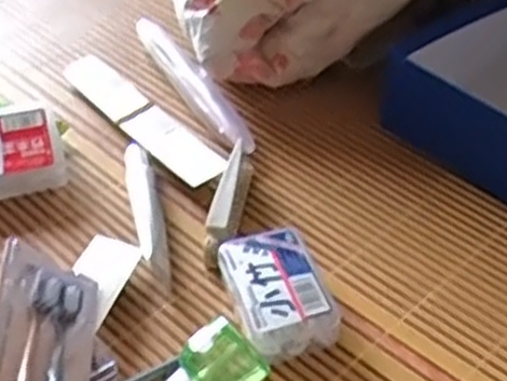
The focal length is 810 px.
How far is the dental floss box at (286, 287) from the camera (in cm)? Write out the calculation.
Edges: (252, 234), (300, 355)
Real span ~ 8.3 cm
Span in the image = sqrt((300 - 252)**2 + (355 - 234)**2) = 130 px
Distance from the camera = focal length * real span / span in the image = 810 * 8.3 / 130 = 51.7 cm
